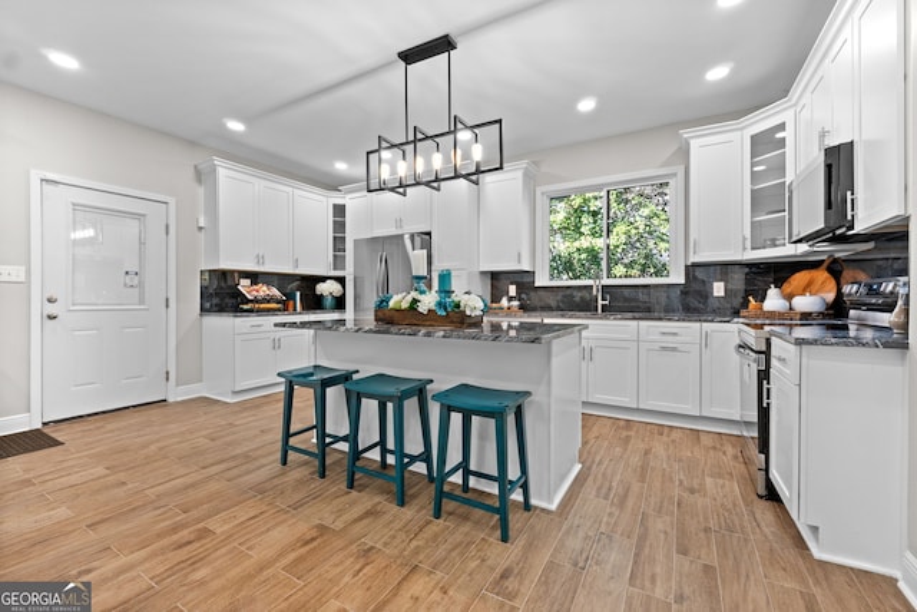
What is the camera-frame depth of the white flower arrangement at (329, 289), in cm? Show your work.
Opposite edges: (315, 287), (343, 289)
True size parallel to the image plane ≈ 38.9 cm
Size in pixels = √((343 - 315)² + (289 - 287)²) = 28 px
Focal length ≈ 410 px
Depth = focal length · true size / size in pixels = 410 · 38.9 / 28 = 569.6 cm
